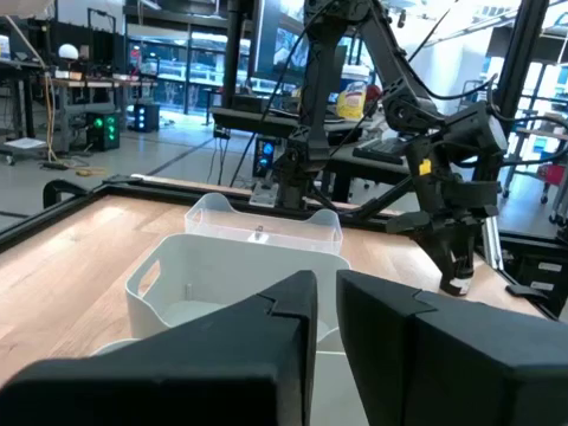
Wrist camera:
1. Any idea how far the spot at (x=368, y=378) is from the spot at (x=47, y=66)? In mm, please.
Roughly 4625 mm.
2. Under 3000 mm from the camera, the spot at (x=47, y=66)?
Nope.
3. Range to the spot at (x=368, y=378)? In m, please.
I'd say 0.077 m.
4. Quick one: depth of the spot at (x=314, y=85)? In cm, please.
Maybe 70.4 cm.
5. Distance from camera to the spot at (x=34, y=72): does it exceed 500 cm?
Nope.
